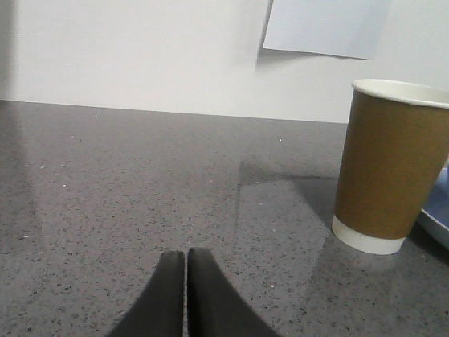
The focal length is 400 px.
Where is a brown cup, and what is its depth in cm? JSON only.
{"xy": [396, 148], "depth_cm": 29.0}
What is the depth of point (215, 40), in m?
0.643
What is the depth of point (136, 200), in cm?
35.0
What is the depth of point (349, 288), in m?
0.271
